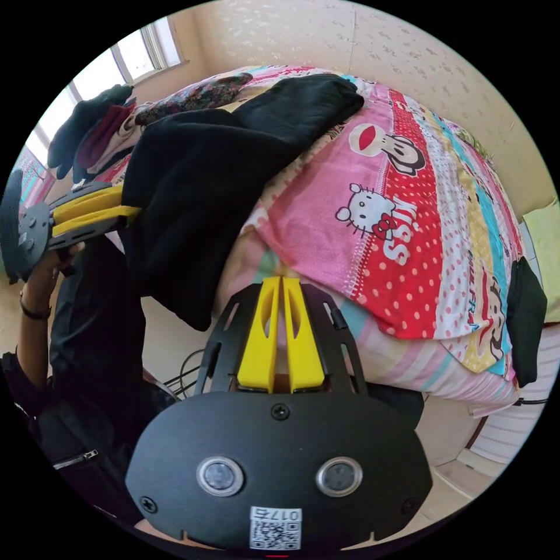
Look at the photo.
foreground pick, point [311, 199] vs point [353, 156]: Point [311, 199].
Euclidean distance point [353, 156] to point [254, 199]: 0.200m.
lens-to-point [271, 263] distance: 0.154m.
viewer distance to point [254, 199]: 0.162m.
Euclidean point [279, 170]–point [365, 364]: 0.242m.
